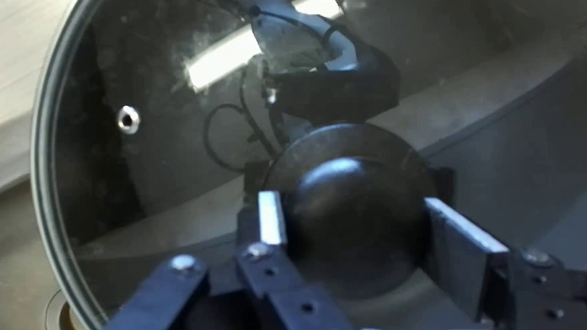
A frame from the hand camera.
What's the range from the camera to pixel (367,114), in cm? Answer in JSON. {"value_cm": 19.7}
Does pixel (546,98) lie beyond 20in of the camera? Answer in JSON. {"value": false}
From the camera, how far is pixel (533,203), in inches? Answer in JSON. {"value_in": 8.0}
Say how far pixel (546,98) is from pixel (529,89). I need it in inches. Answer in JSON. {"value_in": 0.3}
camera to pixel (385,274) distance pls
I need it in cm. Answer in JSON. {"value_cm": 15.0}
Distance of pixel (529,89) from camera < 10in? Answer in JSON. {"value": true}
